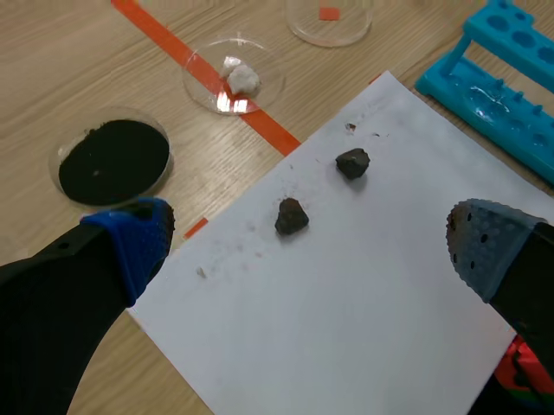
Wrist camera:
the surface at (x=335, y=365) depth from viewpoint: 0.218 metres.
the surface at (x=84, y=169) depth from viewpoint: 0.258 metres.
the surface at (x=98, y=302) depth from viewpoint: 0.080 metres.
the surface at (x=193, y=226) depth from viewpoint: 0.249 metres.
the surface at (x=489, y=145) depth from viewpoint: 0.297 metres.
the surface at (x=400, y=139) depth from viewpoint: 0.292 metres.
the surface at (x=371, y=268) distance from lens: 0.246 metres.
direct distance the surface at (x=84, y=169)–the surface at (x=371, y=268): 0.228 metres.
